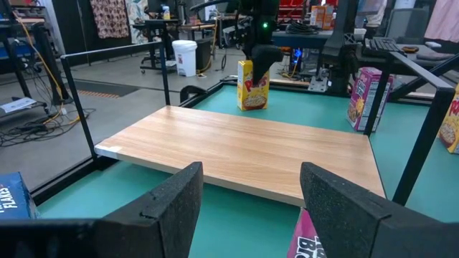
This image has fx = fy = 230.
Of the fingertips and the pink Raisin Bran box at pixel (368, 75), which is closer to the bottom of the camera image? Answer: The fingertips are nearer the bottom of the camera image than the pink Raisin Bran box at pixel (368, 75).
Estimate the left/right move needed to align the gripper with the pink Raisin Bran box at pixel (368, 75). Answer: Estimate: 24.8 centimetres right.
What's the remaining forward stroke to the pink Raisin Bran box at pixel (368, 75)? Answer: 35.0 centimetres from the fingertips.
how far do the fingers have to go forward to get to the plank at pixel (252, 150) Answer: Around 22.1 centimetres forward.
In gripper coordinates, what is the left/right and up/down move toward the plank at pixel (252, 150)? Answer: You'd move 2.1 centimetres right and 9.1 centimetres down.
